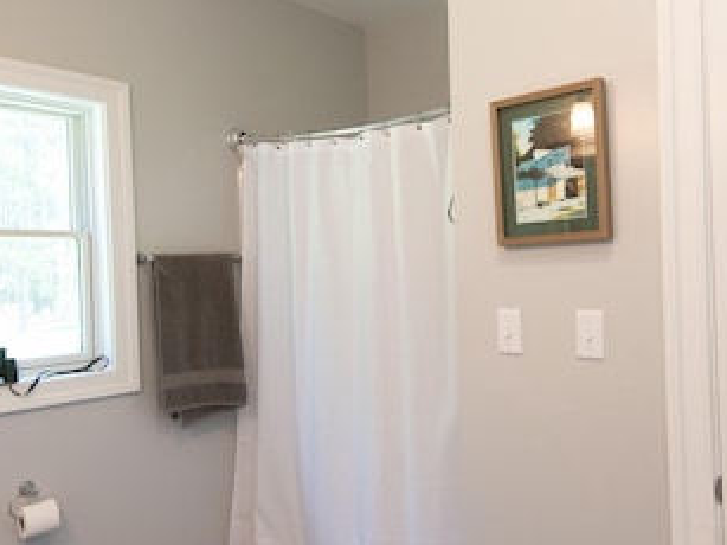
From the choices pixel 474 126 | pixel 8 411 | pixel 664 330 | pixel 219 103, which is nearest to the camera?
pixel 664 330

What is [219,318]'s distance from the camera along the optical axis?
8.84 feet

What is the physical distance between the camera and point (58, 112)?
249cm

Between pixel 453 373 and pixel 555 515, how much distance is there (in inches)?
29.6

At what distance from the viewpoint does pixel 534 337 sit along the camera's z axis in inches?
60.2

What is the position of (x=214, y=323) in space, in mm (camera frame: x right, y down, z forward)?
(-575, 203, 2679)

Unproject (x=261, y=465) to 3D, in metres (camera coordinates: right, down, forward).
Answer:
(-0.40, 0.79, 2.74)

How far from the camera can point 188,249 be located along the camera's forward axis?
2.71 meters

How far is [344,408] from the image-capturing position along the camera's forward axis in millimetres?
2490

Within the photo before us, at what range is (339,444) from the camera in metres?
2.50

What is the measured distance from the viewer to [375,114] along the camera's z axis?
134 inches

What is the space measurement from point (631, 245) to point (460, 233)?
453 mm

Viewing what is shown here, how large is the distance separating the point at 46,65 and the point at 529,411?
1.94 metres

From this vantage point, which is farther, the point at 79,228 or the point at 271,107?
the point at 271,107

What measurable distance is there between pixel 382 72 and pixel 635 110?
2189mm

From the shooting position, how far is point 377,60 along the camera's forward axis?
3.38 meters

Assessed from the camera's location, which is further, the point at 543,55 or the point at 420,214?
the point at 420,214

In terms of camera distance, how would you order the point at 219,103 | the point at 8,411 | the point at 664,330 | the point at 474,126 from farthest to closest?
the point at 219,103 > the point at 8,411 > the point at 474,126 > the point at 664,330

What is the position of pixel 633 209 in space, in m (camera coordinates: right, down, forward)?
(0.58, -0.13, 1.35)

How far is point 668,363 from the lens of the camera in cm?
130

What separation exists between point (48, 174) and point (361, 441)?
149cm

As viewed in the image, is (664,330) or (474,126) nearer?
(664,330)

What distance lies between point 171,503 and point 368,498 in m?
0.79
